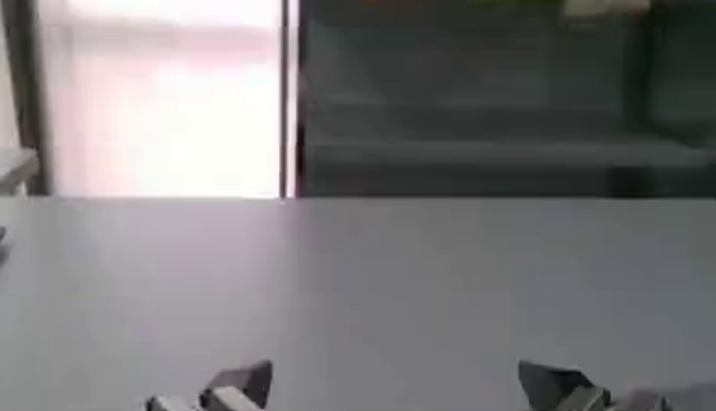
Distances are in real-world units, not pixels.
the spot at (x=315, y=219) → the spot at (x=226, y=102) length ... 120.3 centimetres.
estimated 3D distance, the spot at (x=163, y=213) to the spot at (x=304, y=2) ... 56.8 centimetres.
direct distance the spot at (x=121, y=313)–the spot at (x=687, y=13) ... 161.3 centimetres.
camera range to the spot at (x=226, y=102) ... 172.3 centimetres.
